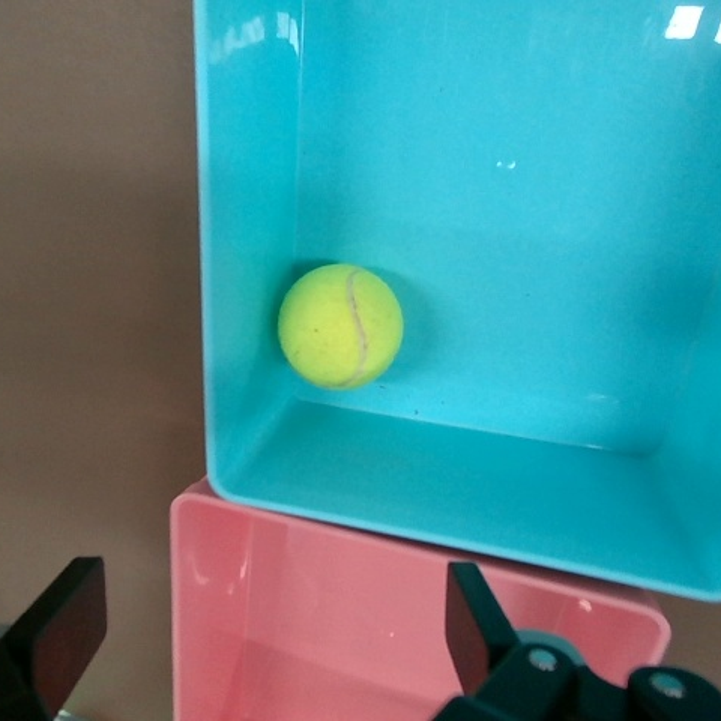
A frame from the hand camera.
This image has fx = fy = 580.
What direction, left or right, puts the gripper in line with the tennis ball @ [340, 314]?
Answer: right
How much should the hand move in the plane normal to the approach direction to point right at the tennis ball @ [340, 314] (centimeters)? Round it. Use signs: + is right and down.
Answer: [2, -7]
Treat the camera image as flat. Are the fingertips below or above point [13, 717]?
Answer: above
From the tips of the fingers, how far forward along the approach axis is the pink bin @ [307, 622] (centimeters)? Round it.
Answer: 24
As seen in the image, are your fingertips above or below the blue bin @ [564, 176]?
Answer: below
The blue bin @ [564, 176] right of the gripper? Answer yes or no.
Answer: yes
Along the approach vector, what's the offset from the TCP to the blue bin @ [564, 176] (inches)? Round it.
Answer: 5
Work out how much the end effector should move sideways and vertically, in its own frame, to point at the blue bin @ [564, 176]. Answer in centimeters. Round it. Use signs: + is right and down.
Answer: [13, -13]
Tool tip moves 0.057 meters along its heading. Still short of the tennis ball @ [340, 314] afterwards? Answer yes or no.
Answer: yes
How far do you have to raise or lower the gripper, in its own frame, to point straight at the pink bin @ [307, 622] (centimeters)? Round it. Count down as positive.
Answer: 16
